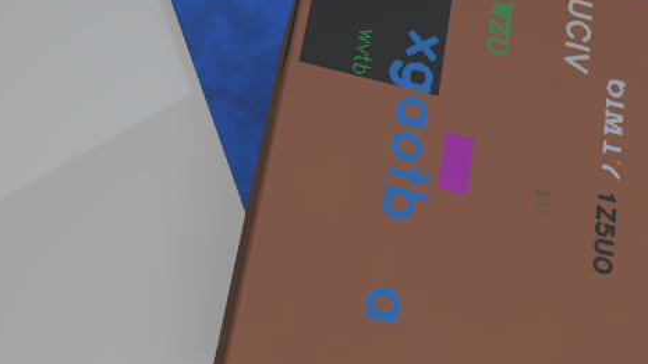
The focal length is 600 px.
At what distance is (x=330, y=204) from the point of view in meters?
0.157

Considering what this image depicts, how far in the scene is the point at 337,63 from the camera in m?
0.166

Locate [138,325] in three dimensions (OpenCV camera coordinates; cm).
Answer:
(-7.3, 5.6, 23.4)

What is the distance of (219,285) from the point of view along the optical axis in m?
0.243

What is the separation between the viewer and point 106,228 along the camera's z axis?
240 mm

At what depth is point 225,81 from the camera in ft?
0.855

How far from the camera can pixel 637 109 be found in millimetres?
182

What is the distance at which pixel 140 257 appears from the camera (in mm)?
240

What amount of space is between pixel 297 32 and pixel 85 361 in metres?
0.151

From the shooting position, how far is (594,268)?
6.58 inches

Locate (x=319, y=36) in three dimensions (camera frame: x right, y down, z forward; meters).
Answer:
(-0.001, -0.040, 0.167)

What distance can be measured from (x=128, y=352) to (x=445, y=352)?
134 millimetres

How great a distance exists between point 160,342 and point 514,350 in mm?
139
